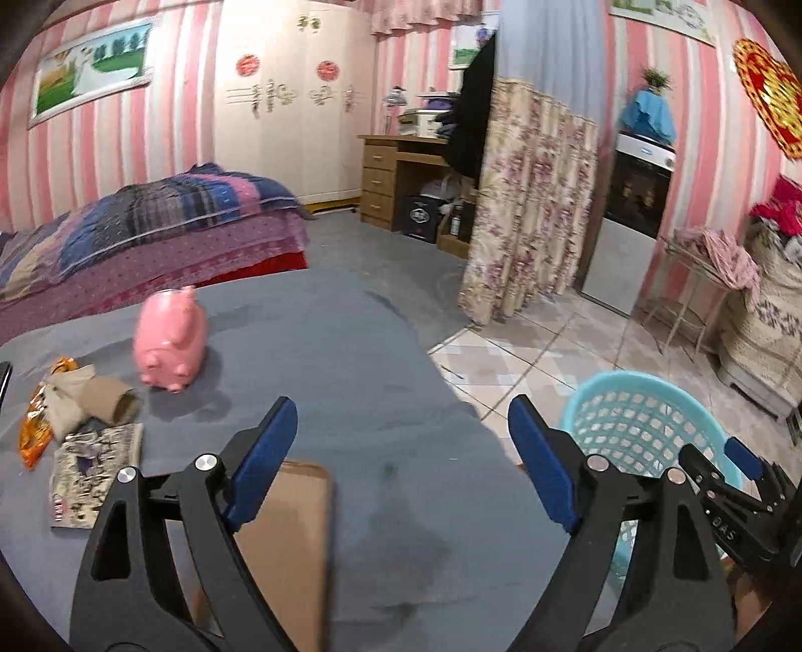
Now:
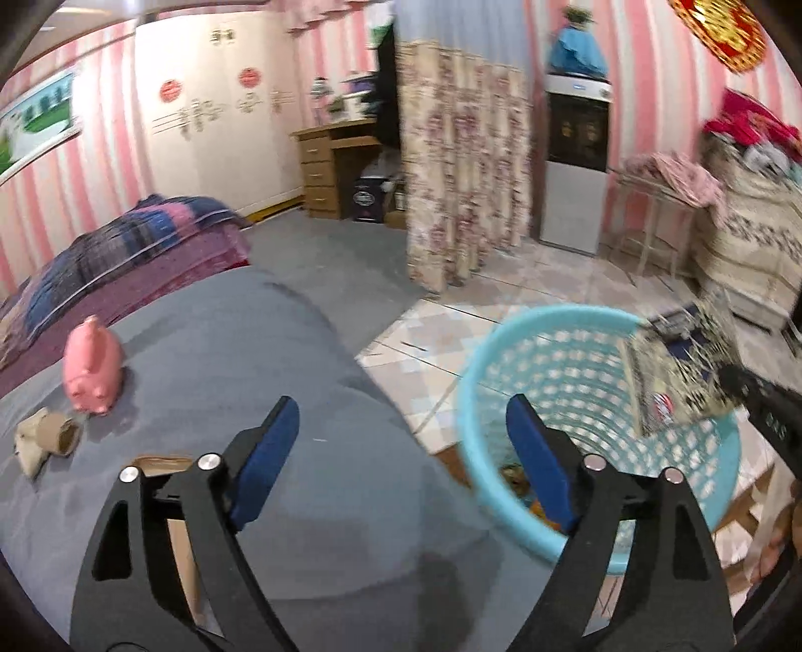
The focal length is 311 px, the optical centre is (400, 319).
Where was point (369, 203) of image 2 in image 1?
[423, 221]
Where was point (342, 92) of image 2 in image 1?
[416, 106]
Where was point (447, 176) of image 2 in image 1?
[515, 217]
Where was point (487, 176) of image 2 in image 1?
[549, 222]
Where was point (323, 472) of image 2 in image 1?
[454, 489]
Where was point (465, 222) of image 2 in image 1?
[522, 264]
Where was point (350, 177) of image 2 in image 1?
[407, 191]
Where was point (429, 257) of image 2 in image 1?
[482, 290]
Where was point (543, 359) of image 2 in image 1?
[604, 413]
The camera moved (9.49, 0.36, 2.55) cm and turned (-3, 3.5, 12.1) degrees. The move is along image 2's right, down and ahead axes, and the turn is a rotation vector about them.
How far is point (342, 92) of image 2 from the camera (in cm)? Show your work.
Match in image 1: (416, 106)
Lens distortion: too large to triangulate
Estimated depth ≈ 199.9 cm
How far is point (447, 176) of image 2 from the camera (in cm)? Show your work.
Match in image 1: (515, 217)
Lens distortion: too large to triangulate
Estimated depth ≈ 96.5 cm
